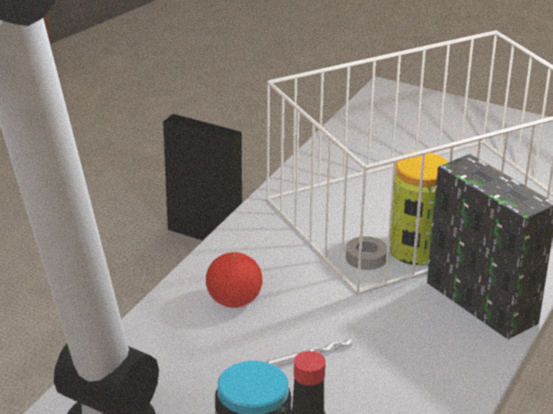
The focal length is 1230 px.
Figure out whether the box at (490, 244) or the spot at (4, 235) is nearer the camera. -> box at (490, 244)
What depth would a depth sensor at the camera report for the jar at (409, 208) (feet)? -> 5.8
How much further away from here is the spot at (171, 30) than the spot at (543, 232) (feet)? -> 9.3
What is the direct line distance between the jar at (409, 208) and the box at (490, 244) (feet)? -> 0.5
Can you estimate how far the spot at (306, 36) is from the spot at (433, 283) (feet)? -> 9.0
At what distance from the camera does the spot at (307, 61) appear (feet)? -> 13.8
